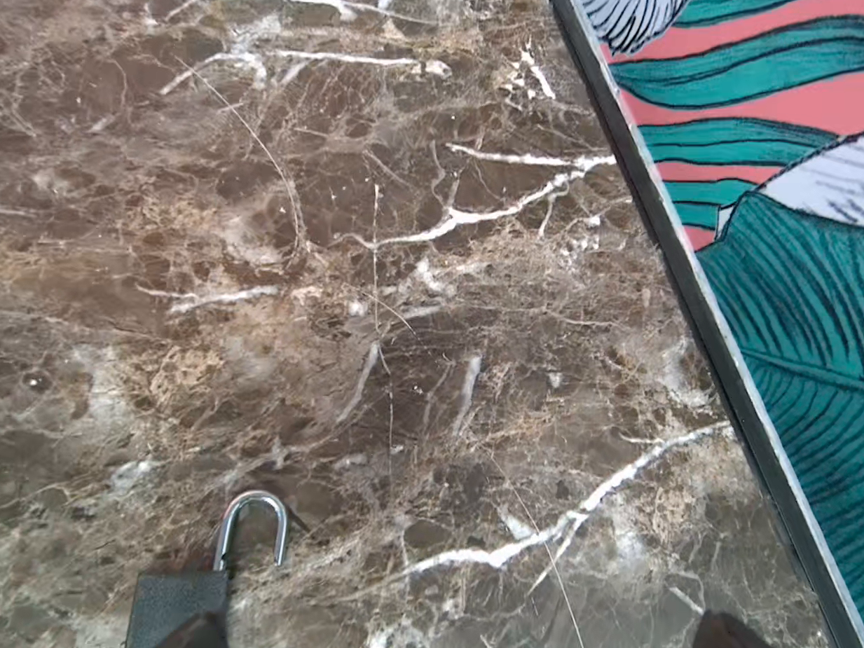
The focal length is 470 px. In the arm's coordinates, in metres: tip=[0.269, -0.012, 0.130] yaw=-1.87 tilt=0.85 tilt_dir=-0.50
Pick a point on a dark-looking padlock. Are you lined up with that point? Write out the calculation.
Dark-looking padlock: pixel (171, 598)
Going straight down, the gripper lands at: (390, 597)
Offset right in the image ≈ -0.083 m
Offset up in the image ≈ 0.002 m
Image right, in the arm's axes = (cos(yaw), sin(yaw)) = (cos(-1.87), sin(-1.87)) = (-0.295, -0.956)
Image up, in the arm's axes = (-sin(yaw), cos(yaw)) = (0.956, -0.295)
Move = offset right · image right + offset up · image up = -0.083 · (-0.295, -0.956) + 0.002 · (0.956, -0.295) = (0.026, 0.079) m
Target = tip + move = (0.269, -0.012) + (0.026, 0.079) = (0.295, 0.067) m
Length of the move = √(0.026² + 0.079²) = 0.083 m
Lined up (within 0.02 m)? 0.083 ≥ 0.02, so no
